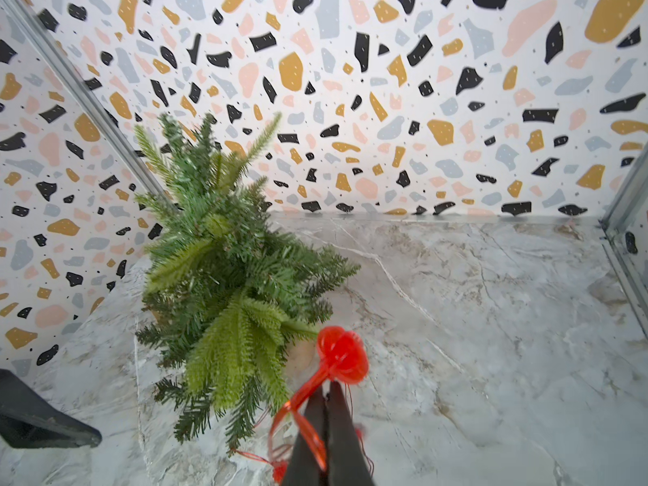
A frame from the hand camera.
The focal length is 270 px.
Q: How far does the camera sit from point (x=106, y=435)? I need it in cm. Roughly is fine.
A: 48 centimeters
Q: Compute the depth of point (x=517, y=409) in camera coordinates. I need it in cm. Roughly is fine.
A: 37 centimeters
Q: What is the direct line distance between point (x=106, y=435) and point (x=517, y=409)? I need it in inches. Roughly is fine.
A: 26 inches
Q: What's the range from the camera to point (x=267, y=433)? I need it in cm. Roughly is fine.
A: 43 centimeters
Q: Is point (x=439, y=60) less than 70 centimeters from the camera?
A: yes
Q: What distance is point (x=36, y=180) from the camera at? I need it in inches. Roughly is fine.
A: 26 inches
